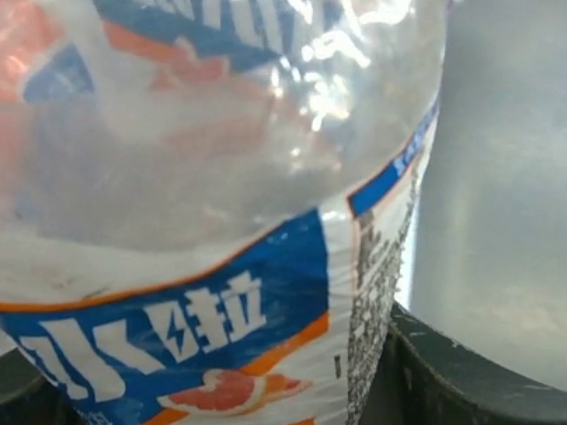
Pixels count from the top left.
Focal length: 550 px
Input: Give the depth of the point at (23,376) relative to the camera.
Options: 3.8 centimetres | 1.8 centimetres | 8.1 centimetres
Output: 8.1 centimetres
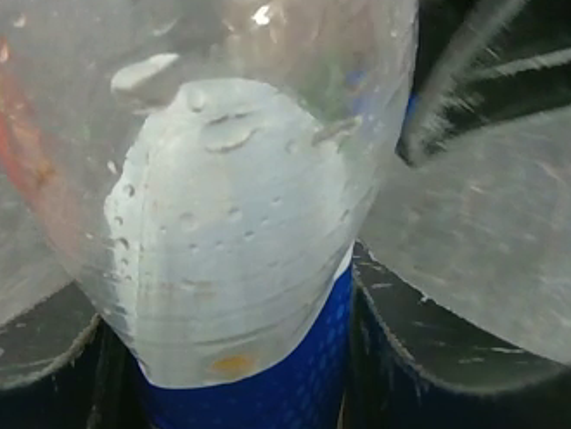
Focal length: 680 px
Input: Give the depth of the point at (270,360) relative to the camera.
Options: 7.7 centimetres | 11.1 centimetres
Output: 7.7 centimetres
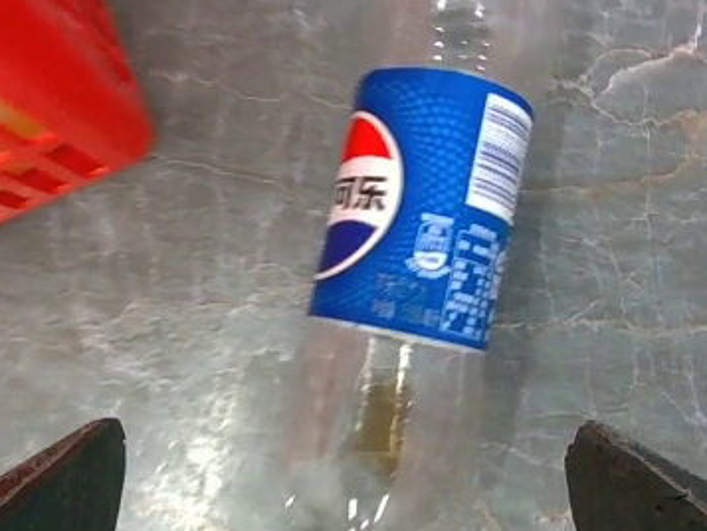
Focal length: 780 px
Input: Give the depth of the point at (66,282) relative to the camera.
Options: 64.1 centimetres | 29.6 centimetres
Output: 29.6 centimetres
